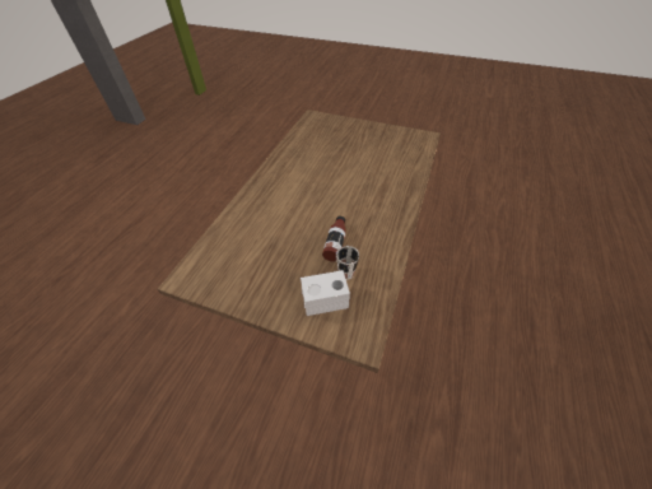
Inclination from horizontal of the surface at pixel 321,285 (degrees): 7 deg
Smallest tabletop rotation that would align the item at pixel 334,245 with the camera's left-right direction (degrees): 77 deg
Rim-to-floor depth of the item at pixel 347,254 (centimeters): 8.1 cm
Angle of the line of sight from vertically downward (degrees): 40 deg
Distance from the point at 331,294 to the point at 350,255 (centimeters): 14.8 cm
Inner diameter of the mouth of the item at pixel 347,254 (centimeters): 5.7 cm
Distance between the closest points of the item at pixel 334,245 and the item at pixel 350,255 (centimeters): 1.8 cm
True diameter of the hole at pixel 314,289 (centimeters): 3.5 cm
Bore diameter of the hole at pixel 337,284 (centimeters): 3.0 cm
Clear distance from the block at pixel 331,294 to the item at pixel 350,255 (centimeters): 1.4 cm
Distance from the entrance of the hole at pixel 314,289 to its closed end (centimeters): 0.5 cm
